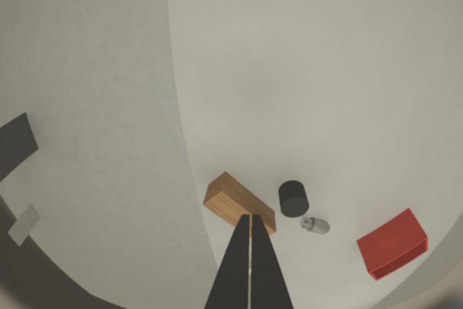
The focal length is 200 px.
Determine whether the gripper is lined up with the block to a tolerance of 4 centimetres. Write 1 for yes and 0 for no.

0

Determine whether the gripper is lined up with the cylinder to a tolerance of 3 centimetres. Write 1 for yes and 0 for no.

0

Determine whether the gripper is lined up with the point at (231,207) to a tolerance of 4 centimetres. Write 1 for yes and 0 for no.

0

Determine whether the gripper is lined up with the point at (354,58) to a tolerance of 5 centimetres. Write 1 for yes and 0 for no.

0

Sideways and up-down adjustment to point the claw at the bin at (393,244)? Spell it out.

Right by twenty-four centimetres, down by seventeen centimetres.

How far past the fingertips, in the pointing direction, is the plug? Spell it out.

Ten centimetres.

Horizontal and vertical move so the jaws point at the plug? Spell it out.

Right by nine centimetres, down by thirteen centimetres.

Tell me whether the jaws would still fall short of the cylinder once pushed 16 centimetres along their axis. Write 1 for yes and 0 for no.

0

